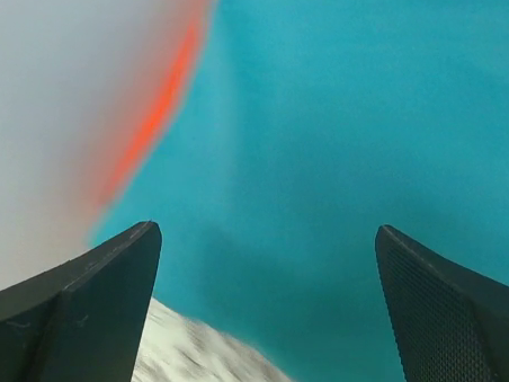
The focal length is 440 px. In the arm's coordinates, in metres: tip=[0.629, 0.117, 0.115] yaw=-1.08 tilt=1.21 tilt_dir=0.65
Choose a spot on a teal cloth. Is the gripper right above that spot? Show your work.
Teal cloth: at (455, 109)
Where the gripper would land: (314, 255)
Gap right in the image ~ 0.066 m
Gap up in the image ~ 0.058 m
Image right, in the arm's axes = (cos(yaw), sin(yaw)) = (cos(-1.08), sin(-1.08)) = (0.471, -0.882)
Image up, in the arm's axes = (-sin(yaw), cos(yaw)) = (0.882, 0.471)
Move = gap right * image right + gap up * image up = 0.066 * (0.471, -0.882) + 0.058 * (0.882, 0.471) = (0.082, -0.031) m
Goal = tip + move = (0.629, 0.117) + (0.082, -0.031) = (0.711, 0.086) m
Length of the move = sqrt(0.082**2 + (-0.031)**2) = 0.088 m
Lined up (within 0.02 m)? 0.088 >= 0.02, so no
